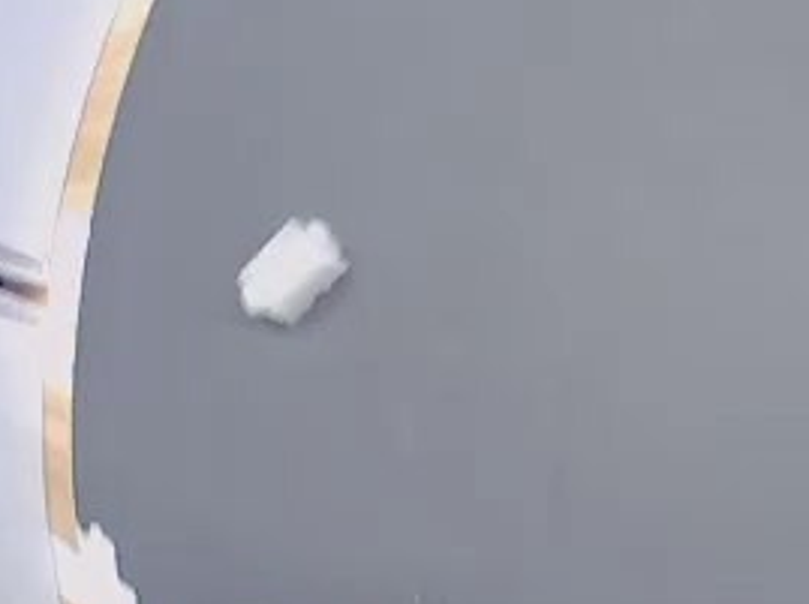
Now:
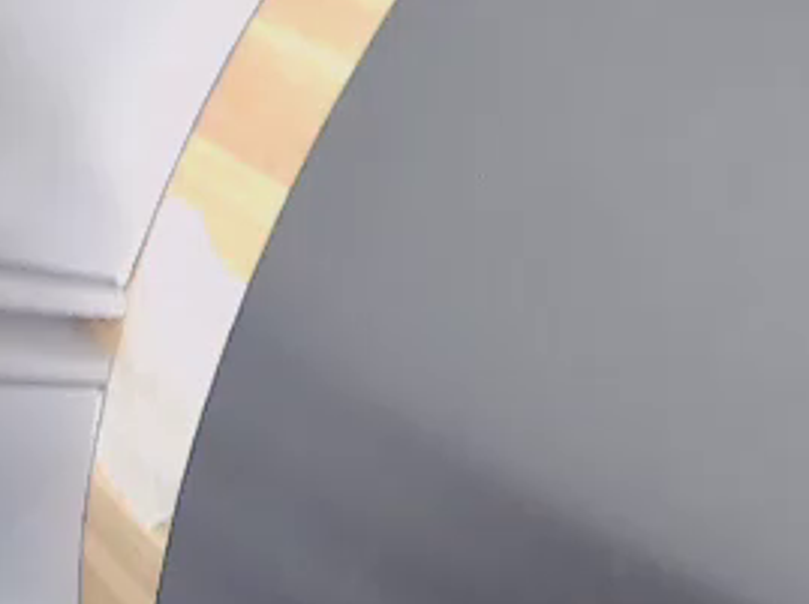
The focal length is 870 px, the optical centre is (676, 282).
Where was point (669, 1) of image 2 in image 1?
[208, 30]
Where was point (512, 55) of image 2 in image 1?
[161, 84]
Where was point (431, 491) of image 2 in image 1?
[153, 273]
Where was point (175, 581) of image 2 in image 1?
[78, 405]
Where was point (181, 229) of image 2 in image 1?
[66, 227]
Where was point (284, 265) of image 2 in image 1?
[101, 214]
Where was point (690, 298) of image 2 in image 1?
[221, 137]
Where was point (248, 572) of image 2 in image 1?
[101, 370]
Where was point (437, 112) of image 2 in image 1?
[141, 121]
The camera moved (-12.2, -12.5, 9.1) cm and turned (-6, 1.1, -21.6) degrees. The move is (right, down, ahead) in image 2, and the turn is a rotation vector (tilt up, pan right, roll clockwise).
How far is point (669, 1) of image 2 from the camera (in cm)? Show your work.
Same point in image 1: (208, 30)
Lens distortion: too large to triangulate
Depth ~ 13.7 cm
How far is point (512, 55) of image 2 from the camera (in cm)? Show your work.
Same point in image 1: (161, 84)
Lens distortion: too large to triangulate
Depth ~ 13.7 cm
